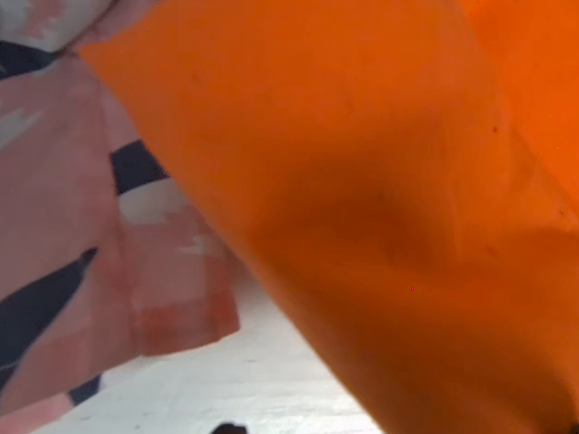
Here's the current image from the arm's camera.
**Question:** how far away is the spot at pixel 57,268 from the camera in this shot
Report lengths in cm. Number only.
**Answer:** 13.1

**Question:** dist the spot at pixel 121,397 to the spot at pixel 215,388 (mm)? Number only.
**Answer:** 26

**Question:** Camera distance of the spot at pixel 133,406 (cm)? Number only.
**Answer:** 15.8

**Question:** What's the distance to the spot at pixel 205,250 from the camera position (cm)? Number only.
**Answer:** 13.6

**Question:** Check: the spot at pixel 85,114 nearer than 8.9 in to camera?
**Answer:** Yes.

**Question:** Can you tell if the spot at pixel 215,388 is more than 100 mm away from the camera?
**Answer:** Yes.

